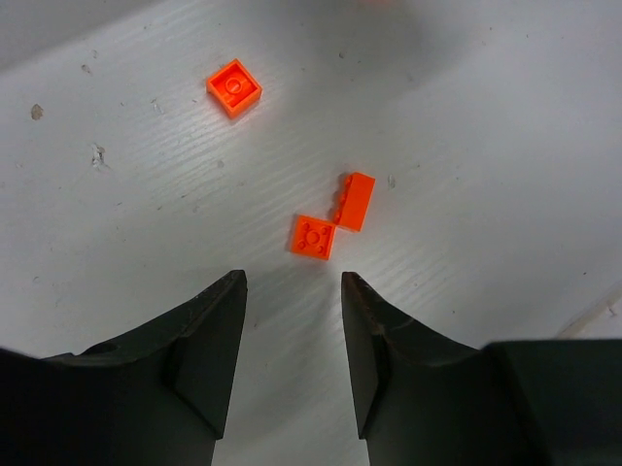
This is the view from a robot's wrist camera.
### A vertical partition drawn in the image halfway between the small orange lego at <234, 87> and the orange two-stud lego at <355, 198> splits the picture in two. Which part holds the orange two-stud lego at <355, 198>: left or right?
right

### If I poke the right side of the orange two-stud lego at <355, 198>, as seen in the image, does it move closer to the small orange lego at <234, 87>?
yes

